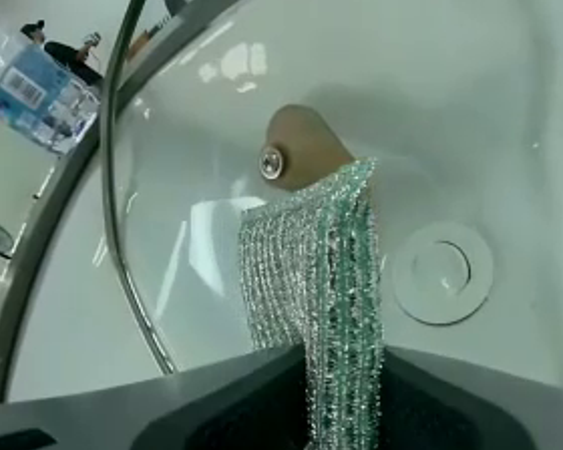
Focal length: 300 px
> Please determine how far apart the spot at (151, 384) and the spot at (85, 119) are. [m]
about 0.263 m
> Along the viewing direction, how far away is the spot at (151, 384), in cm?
about 7.7 cm
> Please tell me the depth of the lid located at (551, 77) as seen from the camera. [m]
about 0.097 m
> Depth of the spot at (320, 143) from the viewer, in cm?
about 13.7 cm
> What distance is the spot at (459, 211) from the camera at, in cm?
about 15.4 cm
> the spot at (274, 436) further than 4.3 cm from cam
yes
